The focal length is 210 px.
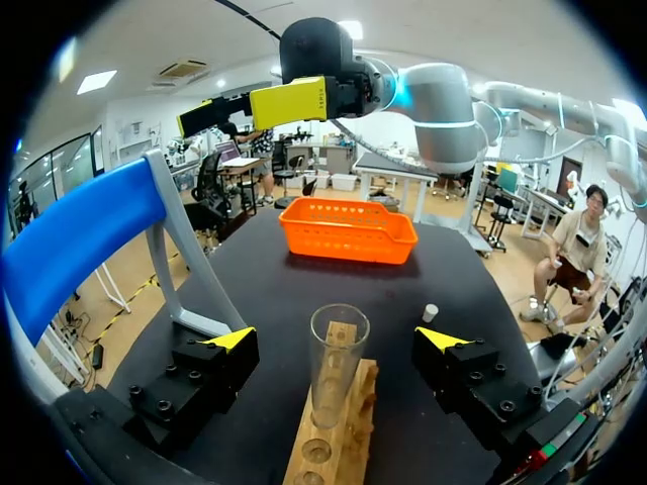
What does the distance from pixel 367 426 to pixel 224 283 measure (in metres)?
0.352

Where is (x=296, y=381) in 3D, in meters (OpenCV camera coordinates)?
(-0.047, 0.164, 0.235)

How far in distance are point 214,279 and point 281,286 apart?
175 mm

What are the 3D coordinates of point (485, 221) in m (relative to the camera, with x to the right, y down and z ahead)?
(2.452, -0.496, 2.808)

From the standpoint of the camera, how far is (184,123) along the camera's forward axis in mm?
109

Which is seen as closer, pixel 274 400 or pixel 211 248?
pixel 274 400

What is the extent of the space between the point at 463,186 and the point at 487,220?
4.380 ft

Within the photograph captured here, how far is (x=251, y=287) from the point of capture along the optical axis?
0.382 meters

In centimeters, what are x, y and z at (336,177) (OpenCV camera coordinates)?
(4.3, -125.4, 343.0)

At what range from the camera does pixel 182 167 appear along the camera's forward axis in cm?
231.2

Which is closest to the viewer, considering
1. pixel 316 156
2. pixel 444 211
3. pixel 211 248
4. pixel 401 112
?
pixel 401 112

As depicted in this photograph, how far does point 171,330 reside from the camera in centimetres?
26.8

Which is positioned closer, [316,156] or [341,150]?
[341,150]

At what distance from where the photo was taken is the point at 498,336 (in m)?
0.277

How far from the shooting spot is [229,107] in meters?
0.140

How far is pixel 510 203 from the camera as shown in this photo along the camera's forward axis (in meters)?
2.012

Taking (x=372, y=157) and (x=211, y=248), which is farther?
(x=372, y=157)

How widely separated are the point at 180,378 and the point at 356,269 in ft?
1.332

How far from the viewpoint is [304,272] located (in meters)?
0.429

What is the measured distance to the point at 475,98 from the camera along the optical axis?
10.588 feet

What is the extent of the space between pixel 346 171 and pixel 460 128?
3.576m

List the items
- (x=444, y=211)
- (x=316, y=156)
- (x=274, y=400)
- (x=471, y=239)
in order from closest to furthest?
(x=274, y=400)
(x=471, y=239)
(x=444, y=211)
(x=316, y=156)

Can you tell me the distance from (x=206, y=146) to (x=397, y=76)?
281.6 centimetres
